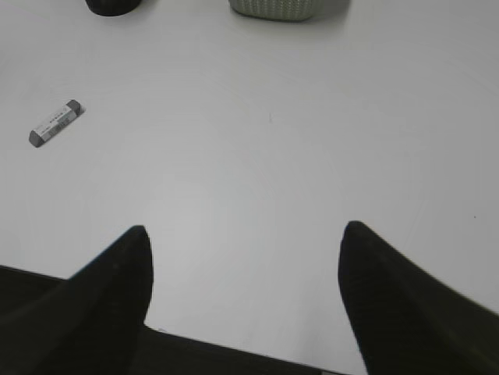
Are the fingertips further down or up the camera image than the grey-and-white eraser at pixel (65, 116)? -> down
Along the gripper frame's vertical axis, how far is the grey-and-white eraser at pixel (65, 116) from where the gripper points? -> down by 0.044 meters
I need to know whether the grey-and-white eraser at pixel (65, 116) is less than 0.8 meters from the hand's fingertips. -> yes
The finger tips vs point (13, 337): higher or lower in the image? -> higher
